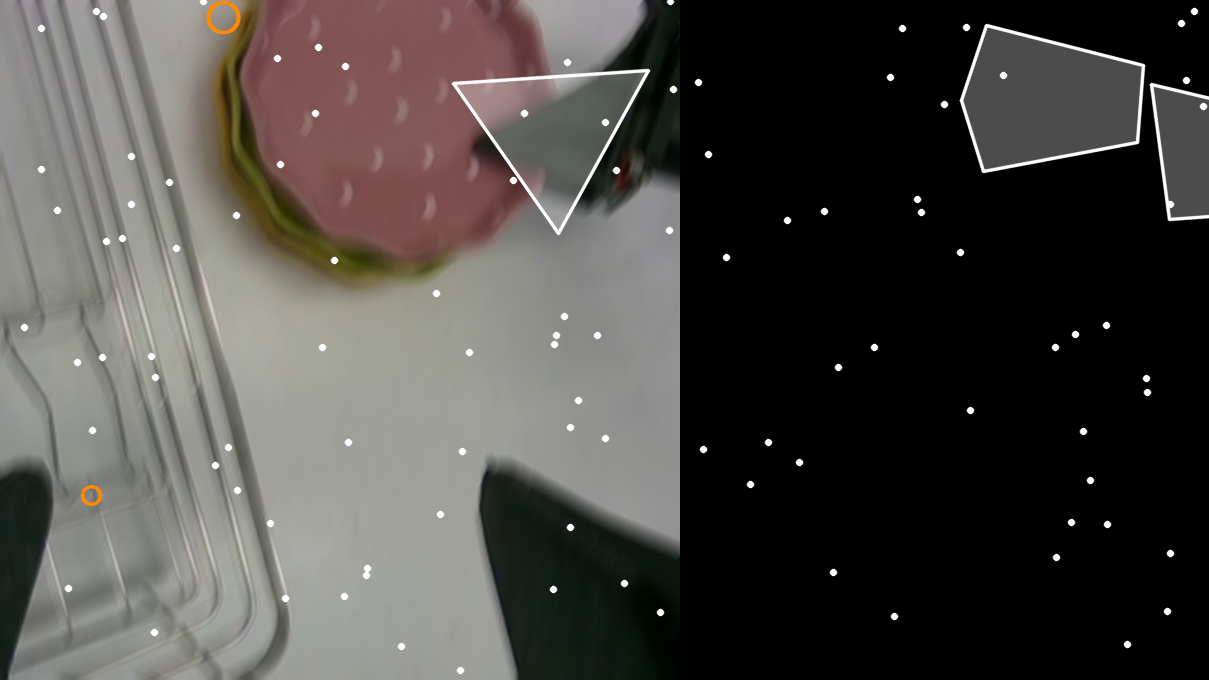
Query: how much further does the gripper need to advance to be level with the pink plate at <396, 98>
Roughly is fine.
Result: 0.33 meters
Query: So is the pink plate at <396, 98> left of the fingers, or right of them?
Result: right
